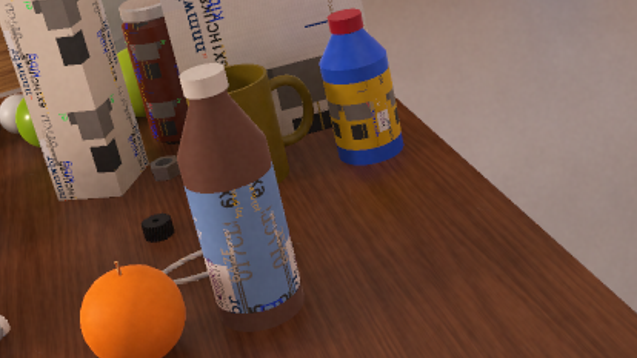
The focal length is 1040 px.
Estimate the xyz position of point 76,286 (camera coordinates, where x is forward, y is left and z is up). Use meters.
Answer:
(0.841, 0.194, -0.086)

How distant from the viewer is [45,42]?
0.92 m

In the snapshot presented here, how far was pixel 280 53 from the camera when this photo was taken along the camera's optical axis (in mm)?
986

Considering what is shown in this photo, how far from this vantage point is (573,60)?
2.72 m

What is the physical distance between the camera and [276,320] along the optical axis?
0.73 meters

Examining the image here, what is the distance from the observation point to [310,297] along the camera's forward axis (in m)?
0.76

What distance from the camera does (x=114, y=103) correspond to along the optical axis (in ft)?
3.20

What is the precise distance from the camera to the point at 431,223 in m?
0.82

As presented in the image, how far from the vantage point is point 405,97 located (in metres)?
2.72

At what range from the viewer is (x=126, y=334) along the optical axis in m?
0.68
